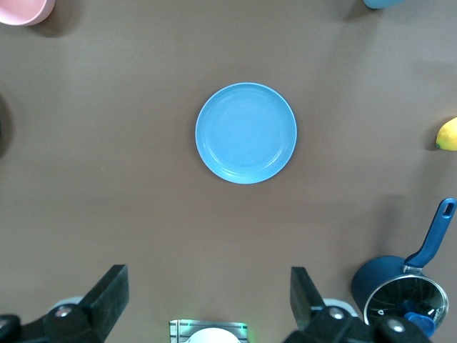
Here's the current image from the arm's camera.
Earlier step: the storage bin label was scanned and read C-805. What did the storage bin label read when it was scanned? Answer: C-805
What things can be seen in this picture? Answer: Plate, saucepan, yellow lemon-like item, pink dish, partly seen blue item, gripper parts
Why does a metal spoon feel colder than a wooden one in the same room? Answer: Metal conducts heat away from your hand faster than wood does.
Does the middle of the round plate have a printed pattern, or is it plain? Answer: Plain, no printed pattern
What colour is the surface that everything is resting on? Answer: The surface is a greyish brown.
How big is the sideways gap from the hand to the blue dish near (245, 133), and which way, in centimetres? Answer: Roughly 4.6cm to the right.
